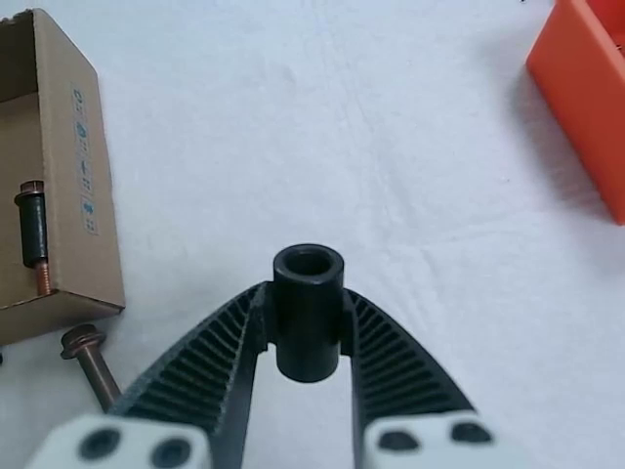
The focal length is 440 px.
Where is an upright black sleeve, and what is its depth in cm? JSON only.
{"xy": [308, 293], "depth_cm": 12.2}
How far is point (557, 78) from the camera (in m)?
0.217
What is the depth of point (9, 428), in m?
0.212
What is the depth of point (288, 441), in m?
0.197
